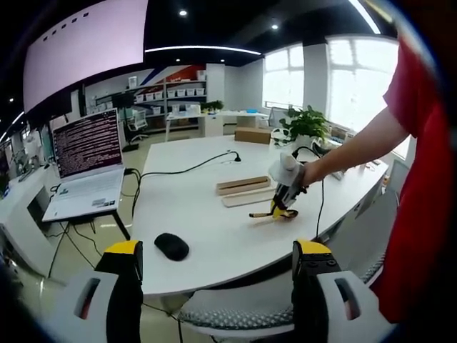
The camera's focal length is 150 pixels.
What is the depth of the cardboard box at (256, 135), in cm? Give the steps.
Physical size ~ 29.0 cm
Edge pixels: (234, 133), (270, 137)
Size in the image = sqrt((270 - 234)**2 + (137 - 133)**2) = 36 px
Distance from the camera = focal length * physical size / size in the image = 150 * 29.0 / 36 = 120.8 cm
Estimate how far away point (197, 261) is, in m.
0.332
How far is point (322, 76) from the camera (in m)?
2.033
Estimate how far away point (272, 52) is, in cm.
313.9
